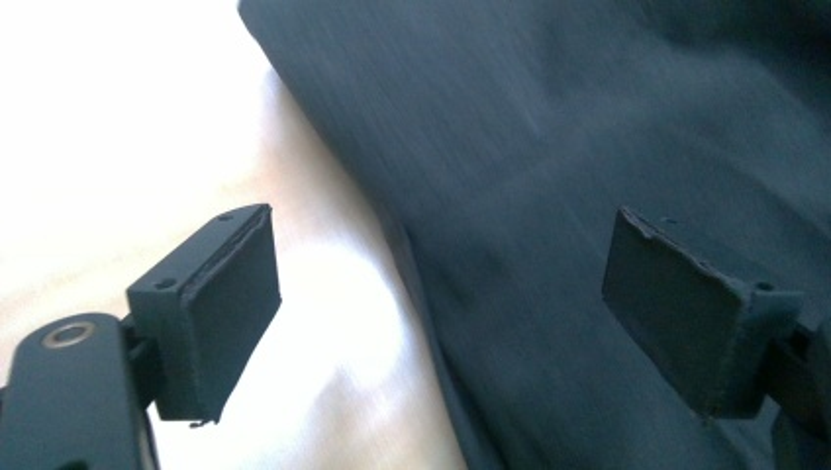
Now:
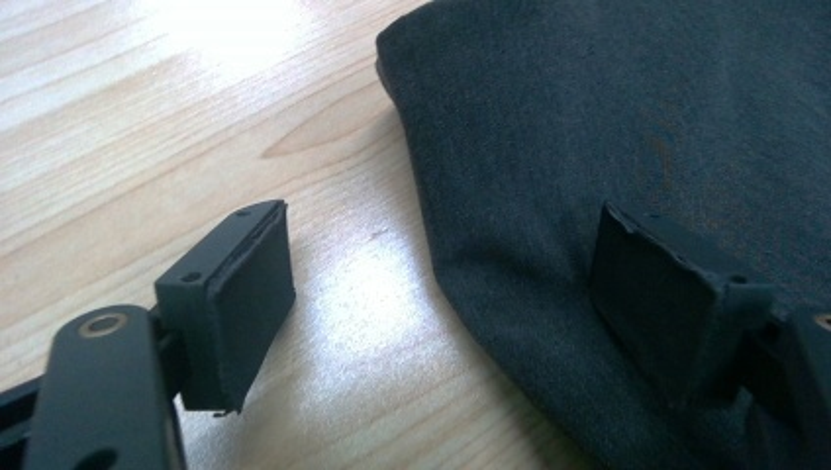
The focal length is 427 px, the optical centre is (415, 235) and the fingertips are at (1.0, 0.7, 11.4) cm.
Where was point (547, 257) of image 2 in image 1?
[351, 121]
